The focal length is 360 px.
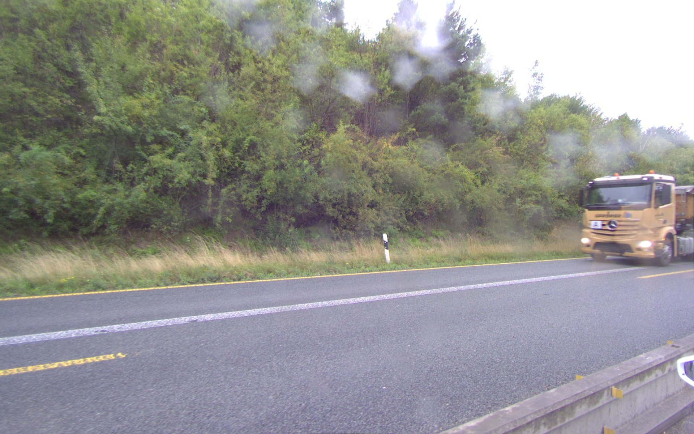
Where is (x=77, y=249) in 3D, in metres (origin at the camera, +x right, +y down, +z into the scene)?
(-7.14, 0.75, 9.34)

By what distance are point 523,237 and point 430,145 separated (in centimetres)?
664

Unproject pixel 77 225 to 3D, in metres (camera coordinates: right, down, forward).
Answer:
(-7.62, 0.16, 9.96)

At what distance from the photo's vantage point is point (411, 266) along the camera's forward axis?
1085 centimetres

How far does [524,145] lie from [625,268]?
16.5 metres

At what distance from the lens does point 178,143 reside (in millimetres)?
11531

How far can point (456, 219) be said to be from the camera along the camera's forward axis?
18.0 meters

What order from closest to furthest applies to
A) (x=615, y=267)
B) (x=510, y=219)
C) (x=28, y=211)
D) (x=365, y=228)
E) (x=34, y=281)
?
(x=34, y=281) < (x=28, y=211) < (x=615, y=267) < (x=365, y=228) < (x=510, y=219)

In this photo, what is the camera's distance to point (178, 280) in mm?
7886

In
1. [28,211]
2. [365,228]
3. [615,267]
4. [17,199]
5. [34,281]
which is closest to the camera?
[34,281]

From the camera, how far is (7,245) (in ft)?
28.9

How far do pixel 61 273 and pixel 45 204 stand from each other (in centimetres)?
253

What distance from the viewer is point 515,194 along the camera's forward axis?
21245 mm

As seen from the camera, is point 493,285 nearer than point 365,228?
Yes

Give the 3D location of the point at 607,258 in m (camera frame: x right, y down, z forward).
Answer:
(10.25, 1.49, 14.17)

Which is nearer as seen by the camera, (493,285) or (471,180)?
(493,285)

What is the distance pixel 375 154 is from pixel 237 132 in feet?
21.4

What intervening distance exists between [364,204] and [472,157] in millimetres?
9862

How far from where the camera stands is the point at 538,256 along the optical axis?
14130mm

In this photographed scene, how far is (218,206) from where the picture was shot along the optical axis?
1191 cm

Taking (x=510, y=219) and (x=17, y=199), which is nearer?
(x=17, y=199)

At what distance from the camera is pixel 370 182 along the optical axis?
1529 centimetres

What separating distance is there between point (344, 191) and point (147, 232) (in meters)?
7.01
